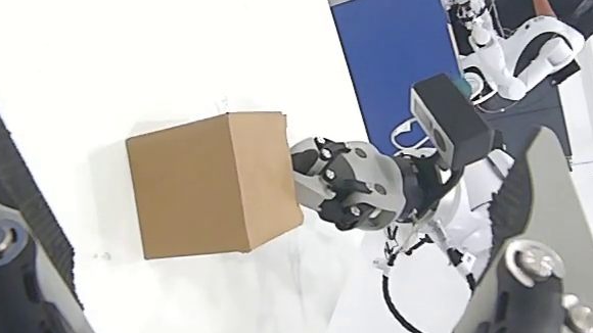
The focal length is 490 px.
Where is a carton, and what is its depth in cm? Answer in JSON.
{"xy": [208, 196], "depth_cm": 29.9}
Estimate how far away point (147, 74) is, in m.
0.359
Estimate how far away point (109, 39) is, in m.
0.332
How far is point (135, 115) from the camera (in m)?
0.337
